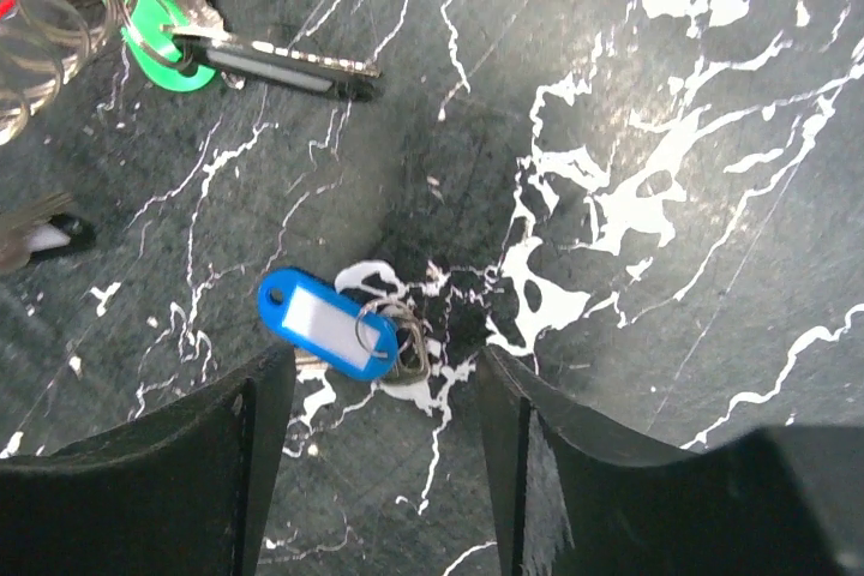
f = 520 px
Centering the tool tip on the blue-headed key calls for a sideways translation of 2.3 centimetres to the left.
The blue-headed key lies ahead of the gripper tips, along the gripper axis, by 1.8 centimetres.
